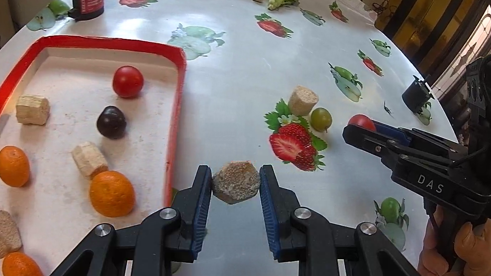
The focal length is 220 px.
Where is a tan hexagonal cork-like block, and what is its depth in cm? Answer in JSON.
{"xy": [235, 182], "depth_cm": 11.6}
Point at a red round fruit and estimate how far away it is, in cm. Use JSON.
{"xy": [128, 81], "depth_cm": 19.0}
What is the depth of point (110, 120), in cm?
16.2
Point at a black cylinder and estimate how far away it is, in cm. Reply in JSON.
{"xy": [417, 97], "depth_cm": 36.0}
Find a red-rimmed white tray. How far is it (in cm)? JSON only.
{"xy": [176, 109], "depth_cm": 18.7}
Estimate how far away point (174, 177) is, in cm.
17.3
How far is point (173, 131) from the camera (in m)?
0.171
